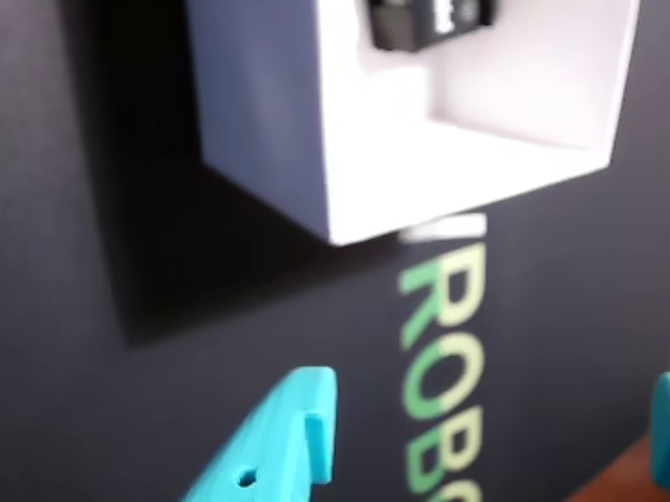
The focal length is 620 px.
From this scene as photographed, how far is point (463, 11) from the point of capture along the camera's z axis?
10.00 inches

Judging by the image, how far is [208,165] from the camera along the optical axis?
0.235m

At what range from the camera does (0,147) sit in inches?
7.39

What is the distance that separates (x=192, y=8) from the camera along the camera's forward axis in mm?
211

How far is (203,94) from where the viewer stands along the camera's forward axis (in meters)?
0.223

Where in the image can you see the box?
[271,51]

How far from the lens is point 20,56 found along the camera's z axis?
184 millimetres

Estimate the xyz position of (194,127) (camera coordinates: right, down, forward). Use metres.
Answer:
(-0.052, -0.046, 0.227)

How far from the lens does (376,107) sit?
27.5 cm

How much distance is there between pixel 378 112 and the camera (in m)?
0.277
